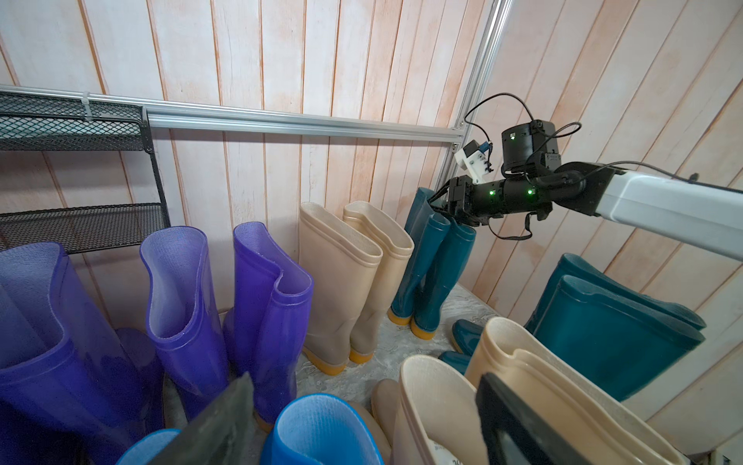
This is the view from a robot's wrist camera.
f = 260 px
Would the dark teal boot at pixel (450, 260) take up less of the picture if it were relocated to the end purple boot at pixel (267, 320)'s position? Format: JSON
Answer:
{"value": "no"}
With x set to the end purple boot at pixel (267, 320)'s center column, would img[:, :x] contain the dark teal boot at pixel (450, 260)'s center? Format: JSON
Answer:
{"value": "no"}
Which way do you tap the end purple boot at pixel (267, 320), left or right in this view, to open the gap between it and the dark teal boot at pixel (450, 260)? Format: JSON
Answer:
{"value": "left"}
